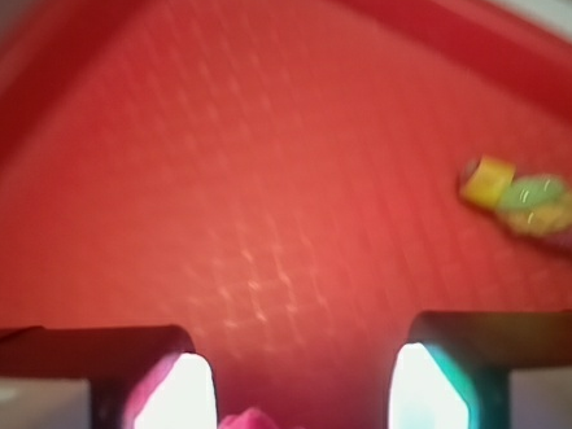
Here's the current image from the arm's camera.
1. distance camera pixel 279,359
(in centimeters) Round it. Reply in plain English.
That's 13 centimeters.
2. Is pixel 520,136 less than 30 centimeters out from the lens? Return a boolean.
True
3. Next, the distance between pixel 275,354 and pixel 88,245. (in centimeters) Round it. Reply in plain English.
Best guess: 7 centimeters.
